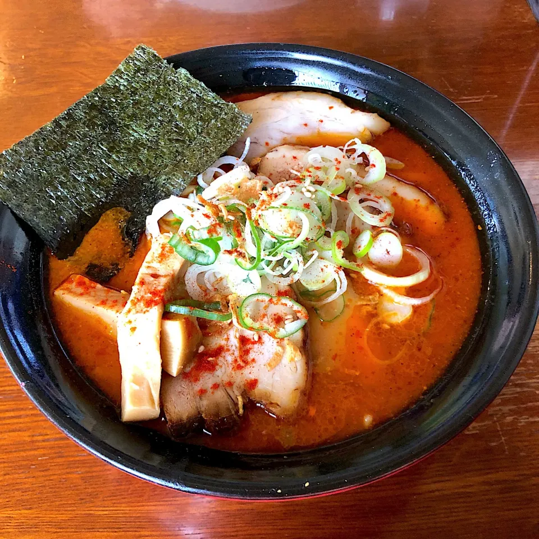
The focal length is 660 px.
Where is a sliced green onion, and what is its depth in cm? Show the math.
Pixel: (268, 323)
Opposite edges: (238, 310), (306, 320)
Size in pixels = sqrt((306 - 238)**2 + (320 - 310)**2) = 69 px
Actual size ~ 2.7 cm
Depth = focal length * actual size / size in pixels = 660 * 2.7 / 69 = 25.8 cm
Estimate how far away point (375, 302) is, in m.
0.274
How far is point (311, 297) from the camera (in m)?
0.270
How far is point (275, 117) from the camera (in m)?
0.310
